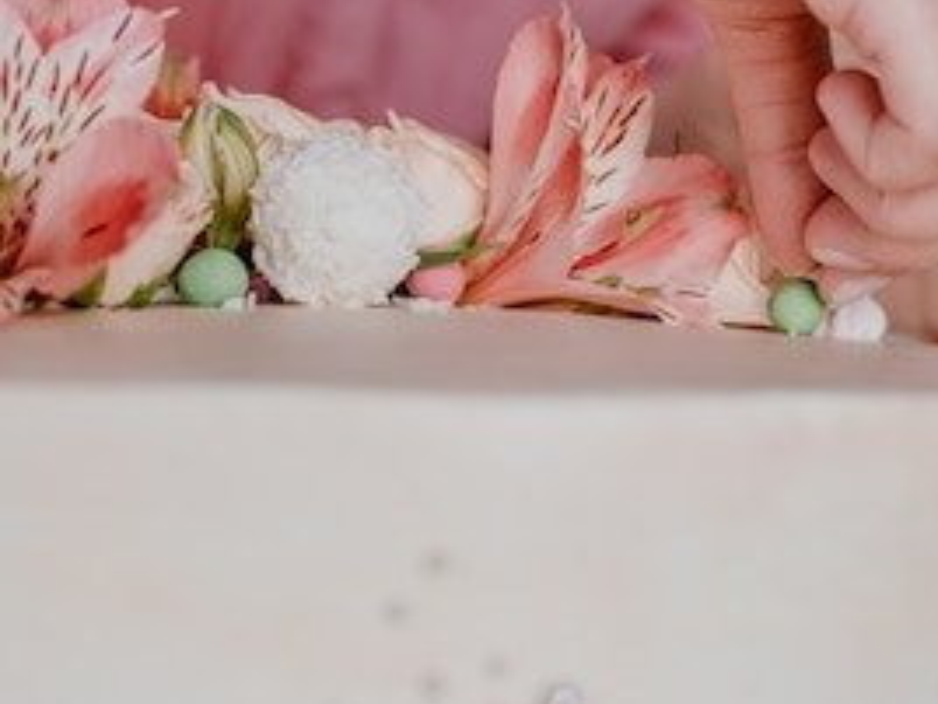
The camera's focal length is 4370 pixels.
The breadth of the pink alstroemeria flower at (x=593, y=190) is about 2.0 inches.
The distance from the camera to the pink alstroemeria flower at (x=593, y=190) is 33.7 inches.
